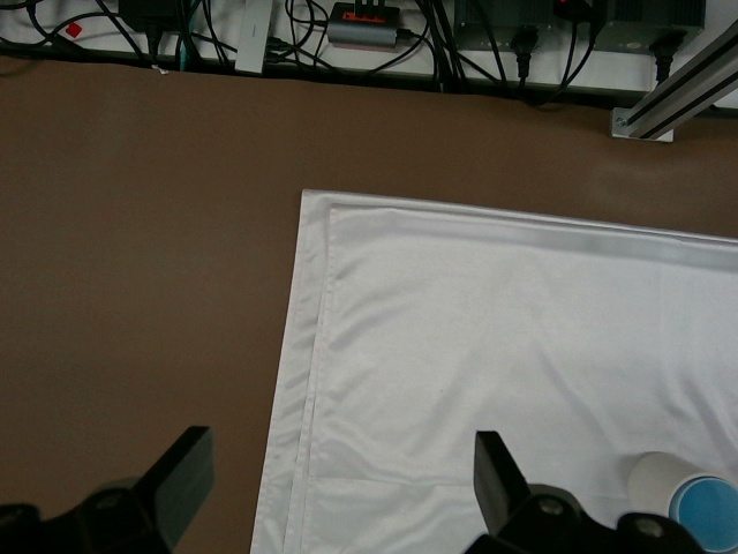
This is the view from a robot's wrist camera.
**Question:** Estimate the distance between the camera and point (231, 319). Report lengths in centimeters.
**Answer:** Roughly 59.5 centimetres from the viewpoint.

**Question:** Depth-wise, which is further back, point (582, 120) or point (707, 532)?
**Answer:** Point (582, 120) lies farther out.

**Question:** How far does the camera sit from point (278, 217) (centimeters)?
**Answer:** Somewhere near 60.4 centimetres.

**Question:** Point (399, 272): less than 30 centimetres from camera? Yes or no?
**Answer:** No.

**Question:** Guess how far point (590, 454) is from the lens. Report lengths in centimeters.
**Answer:** I'd say 56.6 centimetres.

